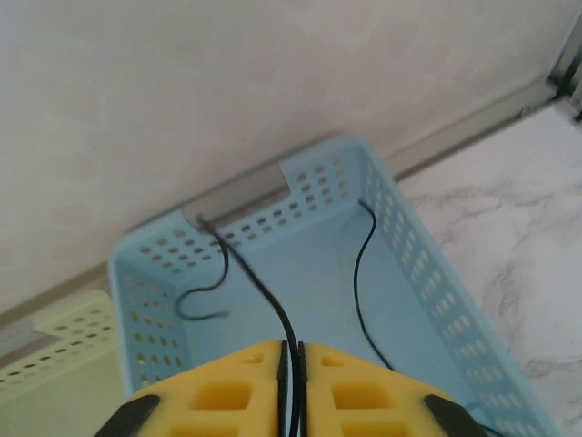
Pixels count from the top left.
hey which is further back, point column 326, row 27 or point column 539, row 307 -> point column 539, row 307
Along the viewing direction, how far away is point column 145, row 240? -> 10.4 inches
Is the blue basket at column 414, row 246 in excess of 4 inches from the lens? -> yes
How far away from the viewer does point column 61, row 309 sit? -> 10.1 inches
